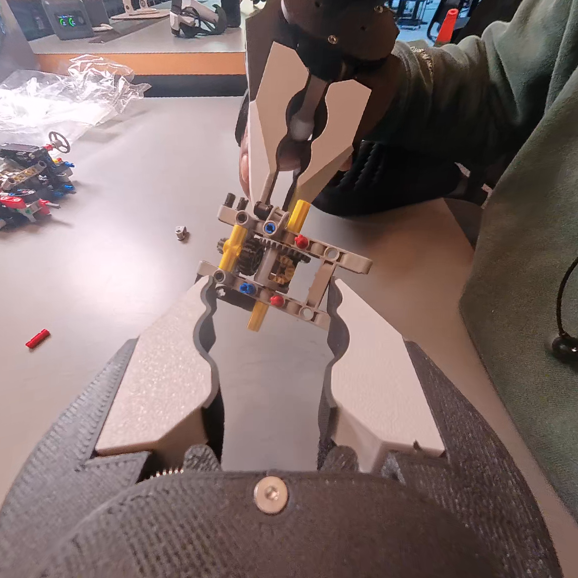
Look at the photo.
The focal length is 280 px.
<question>distance from camera to the spot at (220,402)? Measure in cm. Round it. Number only.</question>
<answer>14</answer>
<question>Is the spot at (569,414) in front of the spot at (454,257), as seen from the camera? Write 1 for yes and 0 for no.</question>
<answer>1</answer>
<question>Say the depth of the spot at (542,474). Measure in cm. Round it. Number only.</question>
<answer>15</answer>
<question>What distance separates the spot at (292,368) from the camera? Measure in cm. Round it. Number only.</question>
<answer>18</answer>
<question>Could you tell me how far apart the spot at (37,109) and the spot at (454,257) really are? Measure in cm. Round it. Number only.</question>
<answer>57</answer>
<question>How far does the spot at (37,109) lie from the point of view of this shot? Measure in cm. Round it. Number only.</question>
<answer>39</answer>
<question>Is distance camera to the spot at (506,256) smaller than 49 cm? Write 1 for yes and 0 for no.</question>
<answer>1</answer>
<question>How far from the spot at (220,402) is the spot at (506,256)? Measure in cm. Round it. Number only.</question>
<answer>21</answer>
